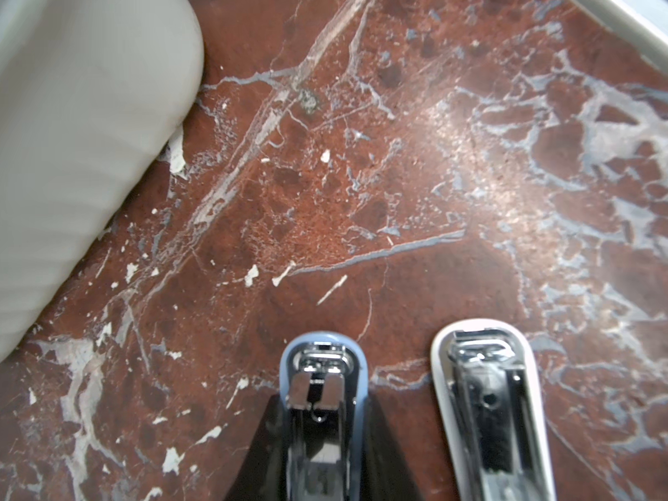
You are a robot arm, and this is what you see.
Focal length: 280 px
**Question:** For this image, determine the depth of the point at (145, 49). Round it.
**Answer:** 10cm

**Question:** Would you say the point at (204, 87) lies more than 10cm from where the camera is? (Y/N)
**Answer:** Y

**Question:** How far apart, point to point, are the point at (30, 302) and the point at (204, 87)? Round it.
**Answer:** 13cm

